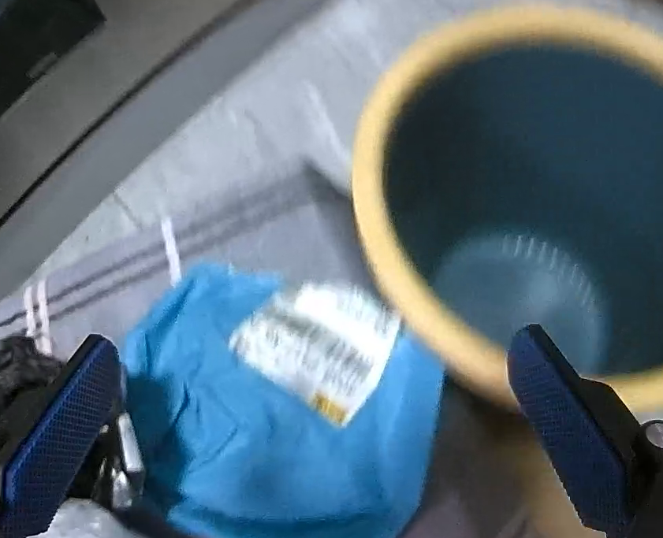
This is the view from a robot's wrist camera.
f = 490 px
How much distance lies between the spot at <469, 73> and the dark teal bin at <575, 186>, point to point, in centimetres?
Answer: 16.8 cm.
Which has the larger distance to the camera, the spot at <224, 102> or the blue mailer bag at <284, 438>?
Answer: The spot at <224, 102>.
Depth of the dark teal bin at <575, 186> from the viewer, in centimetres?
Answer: 38.7 cm.
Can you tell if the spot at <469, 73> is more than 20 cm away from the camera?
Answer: Yes.
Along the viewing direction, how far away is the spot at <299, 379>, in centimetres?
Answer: 23.7 cm.
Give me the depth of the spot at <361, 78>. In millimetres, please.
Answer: 639 mm.
